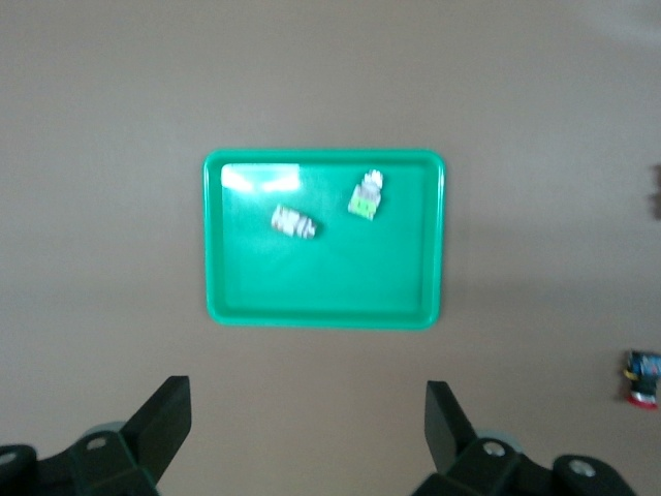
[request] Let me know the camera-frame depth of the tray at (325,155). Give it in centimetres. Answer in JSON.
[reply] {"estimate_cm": 55.3}
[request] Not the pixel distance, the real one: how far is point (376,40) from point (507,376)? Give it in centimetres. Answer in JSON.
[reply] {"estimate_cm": 52.6}
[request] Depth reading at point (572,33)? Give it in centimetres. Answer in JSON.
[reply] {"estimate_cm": 53.9}
